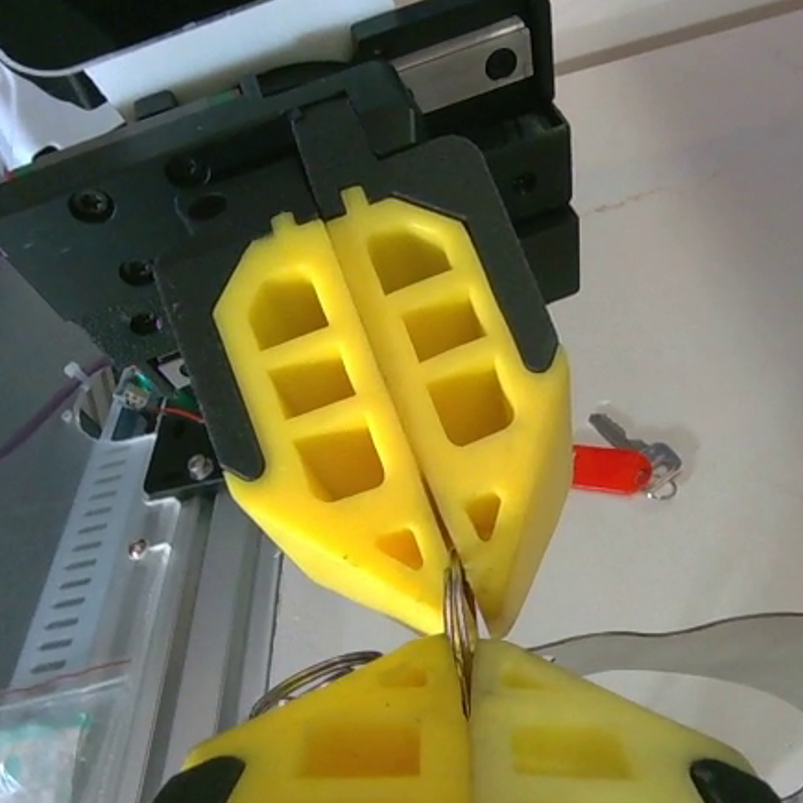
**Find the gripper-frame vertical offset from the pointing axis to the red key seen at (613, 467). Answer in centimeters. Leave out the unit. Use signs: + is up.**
-9.2

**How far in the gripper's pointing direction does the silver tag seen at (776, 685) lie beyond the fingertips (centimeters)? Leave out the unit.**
11.5

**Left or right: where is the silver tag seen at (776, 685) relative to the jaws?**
right

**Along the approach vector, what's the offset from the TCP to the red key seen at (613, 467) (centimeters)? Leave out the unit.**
21.0

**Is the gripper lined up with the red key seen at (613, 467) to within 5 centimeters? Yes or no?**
no

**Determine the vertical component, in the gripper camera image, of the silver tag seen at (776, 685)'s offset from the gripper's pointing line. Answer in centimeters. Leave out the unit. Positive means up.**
-12.4

